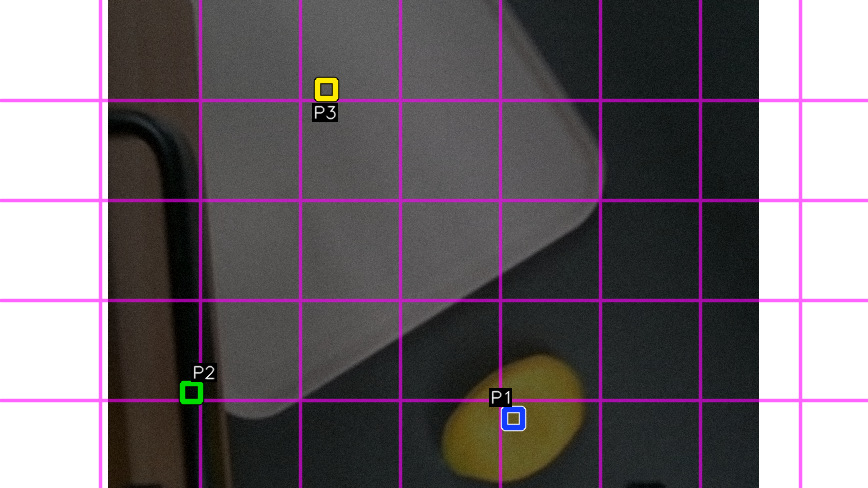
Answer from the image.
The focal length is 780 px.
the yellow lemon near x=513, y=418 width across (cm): 5.6
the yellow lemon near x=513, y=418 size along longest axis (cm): 8.4
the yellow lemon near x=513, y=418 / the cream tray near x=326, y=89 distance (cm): 21.6
